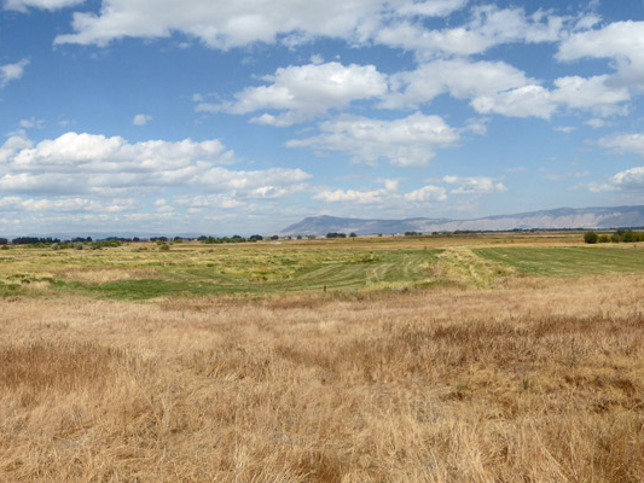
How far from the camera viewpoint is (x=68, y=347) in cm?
1352

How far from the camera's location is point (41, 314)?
25.4 meters

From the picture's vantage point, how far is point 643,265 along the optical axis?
6794 cm

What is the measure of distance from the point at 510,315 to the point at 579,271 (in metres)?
39.6

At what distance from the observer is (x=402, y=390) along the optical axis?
33.0 feet

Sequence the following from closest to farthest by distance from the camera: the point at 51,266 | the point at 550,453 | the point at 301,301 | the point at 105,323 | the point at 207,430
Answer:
1. the point at 550,453
2. the point at 207,430
3. the point at 105,323
4. the point at 301,301
5. the point at 51,266

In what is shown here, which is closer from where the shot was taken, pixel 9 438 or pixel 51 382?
pixel 9 438

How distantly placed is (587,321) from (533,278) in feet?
107

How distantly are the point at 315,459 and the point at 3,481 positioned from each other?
264 cm

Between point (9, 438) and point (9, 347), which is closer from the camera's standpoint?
point (9, 438)

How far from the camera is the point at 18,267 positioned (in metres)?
77.3

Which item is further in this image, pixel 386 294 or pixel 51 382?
pixel 386 294

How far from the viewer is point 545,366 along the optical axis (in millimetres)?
11462

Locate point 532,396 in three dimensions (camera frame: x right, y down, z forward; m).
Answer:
(2.62, 1.96, 9.46)

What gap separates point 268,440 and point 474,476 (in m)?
2.21

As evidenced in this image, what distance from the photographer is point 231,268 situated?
2881 inches

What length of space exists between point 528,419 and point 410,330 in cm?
951

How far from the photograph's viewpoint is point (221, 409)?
8316 millimetres

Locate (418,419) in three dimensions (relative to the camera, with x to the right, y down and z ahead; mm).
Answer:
(1078, 2028, 8463)

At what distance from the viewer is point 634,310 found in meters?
20.7

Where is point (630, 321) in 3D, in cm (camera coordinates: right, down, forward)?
(688, 181, 1702)

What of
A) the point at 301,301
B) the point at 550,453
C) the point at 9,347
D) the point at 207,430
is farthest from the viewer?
the point at 301,301

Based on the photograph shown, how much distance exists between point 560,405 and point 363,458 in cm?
340
